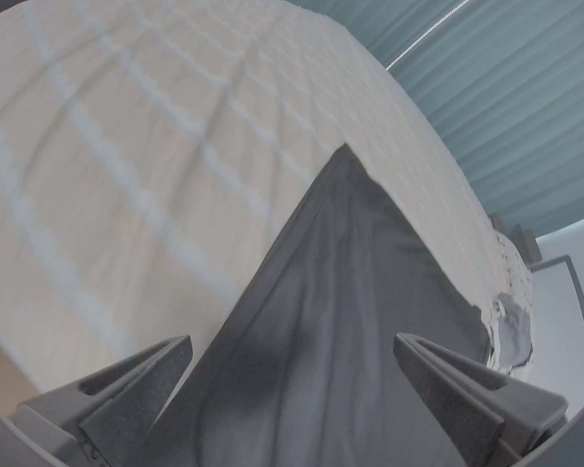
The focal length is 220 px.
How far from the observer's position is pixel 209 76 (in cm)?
22.0

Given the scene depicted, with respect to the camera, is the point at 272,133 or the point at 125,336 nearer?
the point at 125,336

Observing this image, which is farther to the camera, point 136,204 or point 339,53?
point 339,53

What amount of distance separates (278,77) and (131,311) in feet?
1.161

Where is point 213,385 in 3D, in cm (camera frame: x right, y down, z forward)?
(-5.2, 10.2, 12.5)

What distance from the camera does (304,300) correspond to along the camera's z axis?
18.4cm

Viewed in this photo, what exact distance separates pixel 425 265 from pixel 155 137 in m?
0.402

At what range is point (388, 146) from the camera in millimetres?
434

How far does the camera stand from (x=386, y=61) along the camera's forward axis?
114.2 centimetres

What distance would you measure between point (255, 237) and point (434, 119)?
161.2 cm

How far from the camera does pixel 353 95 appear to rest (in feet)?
1.463

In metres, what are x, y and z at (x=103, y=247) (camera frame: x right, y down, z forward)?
(-0.124, 0.009, 0.118)

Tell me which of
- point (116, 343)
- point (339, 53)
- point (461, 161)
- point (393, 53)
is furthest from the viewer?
point (461, 161)

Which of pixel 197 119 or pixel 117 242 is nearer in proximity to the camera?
pixel 117 242

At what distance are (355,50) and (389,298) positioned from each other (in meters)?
0.965

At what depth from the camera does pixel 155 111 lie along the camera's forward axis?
0.168m

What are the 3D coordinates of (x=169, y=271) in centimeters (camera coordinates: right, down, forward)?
(-8.4, 2.6, 13.9)

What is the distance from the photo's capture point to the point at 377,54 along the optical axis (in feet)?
3.727

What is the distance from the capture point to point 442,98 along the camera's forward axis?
3.603ft

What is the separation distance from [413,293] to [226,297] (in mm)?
262

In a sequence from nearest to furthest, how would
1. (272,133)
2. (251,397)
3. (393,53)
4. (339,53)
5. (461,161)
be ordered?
(251,397), (272,133), (339,53), (393,53), (461,161)

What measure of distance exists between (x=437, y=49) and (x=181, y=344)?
1.695 metres

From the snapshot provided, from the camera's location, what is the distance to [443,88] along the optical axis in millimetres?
1056
